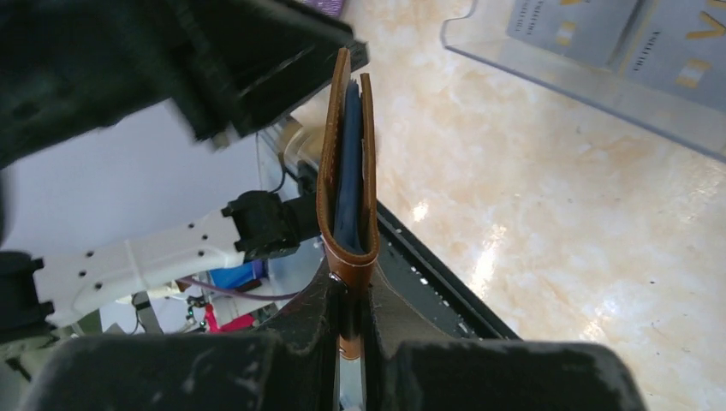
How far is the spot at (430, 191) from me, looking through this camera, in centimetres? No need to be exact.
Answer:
36 cm
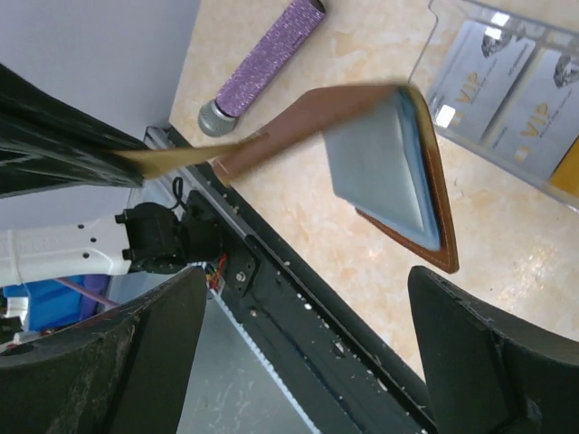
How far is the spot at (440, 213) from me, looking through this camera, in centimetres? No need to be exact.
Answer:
16 cm
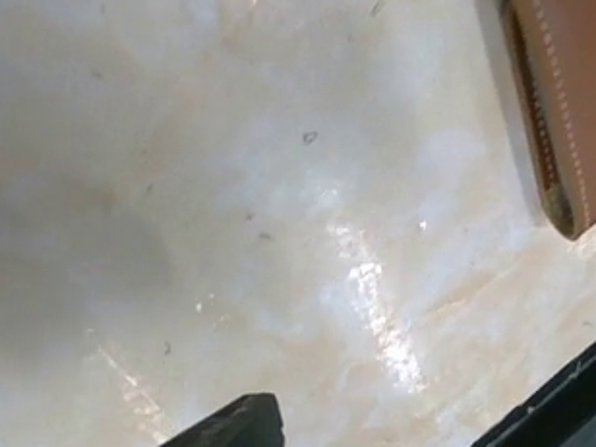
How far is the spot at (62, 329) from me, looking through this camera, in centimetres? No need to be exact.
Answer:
17 cm
